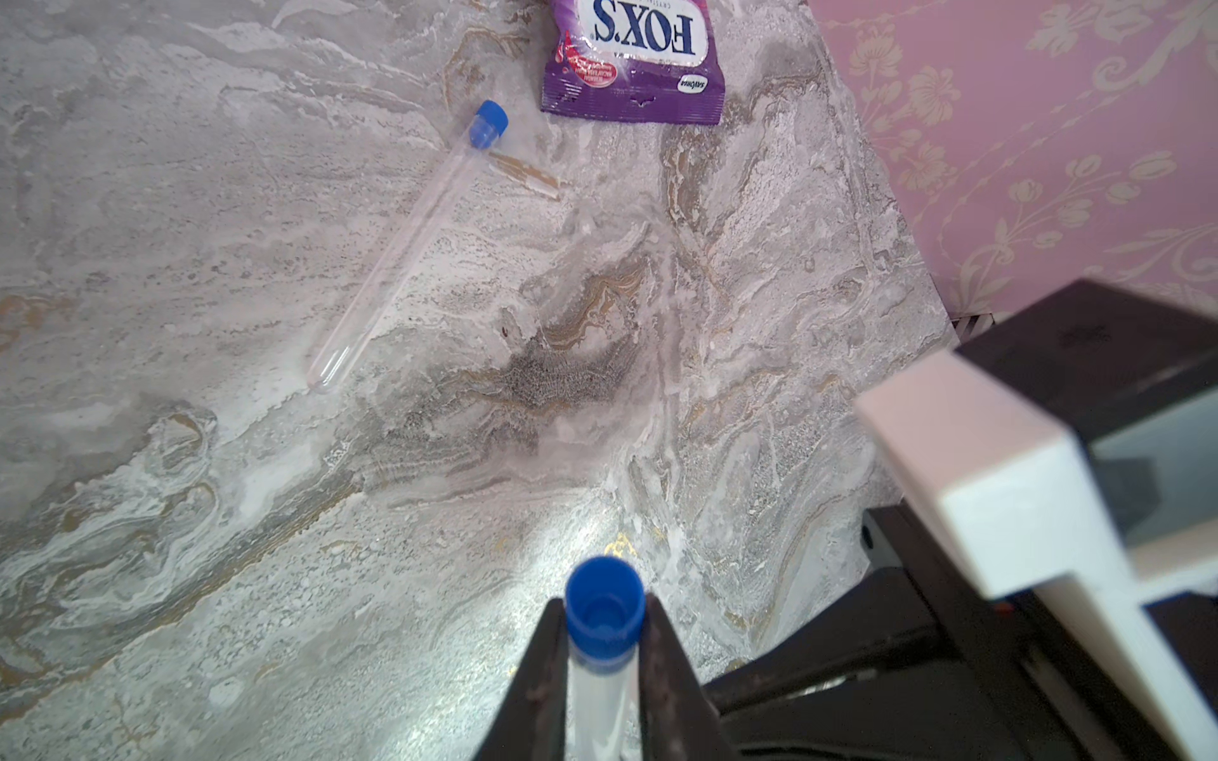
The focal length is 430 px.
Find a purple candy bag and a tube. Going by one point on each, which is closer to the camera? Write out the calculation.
Purple candy bag: pixel (632, 67), depth ≈ 25.3 cm
Tube: pixel (336, 360), depth ≈ 19.8 cm
Comparison: 19.8 < 25.3
Answer: tube
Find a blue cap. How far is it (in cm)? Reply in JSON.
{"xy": [488, 128], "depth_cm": 22.4}
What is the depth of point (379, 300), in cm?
20.4
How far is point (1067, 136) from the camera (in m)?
0.374
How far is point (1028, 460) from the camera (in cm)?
6.4
